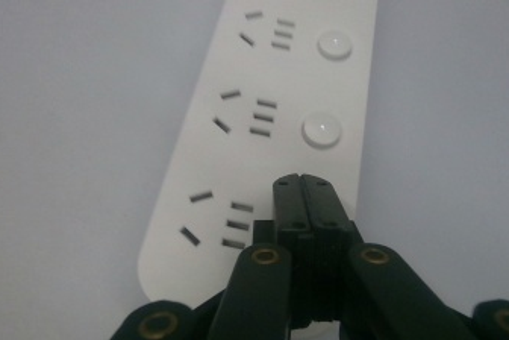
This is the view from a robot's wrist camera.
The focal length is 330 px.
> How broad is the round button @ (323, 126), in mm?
14 mm
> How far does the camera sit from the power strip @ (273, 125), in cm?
12.3 cm
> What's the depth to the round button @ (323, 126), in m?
0.123 m
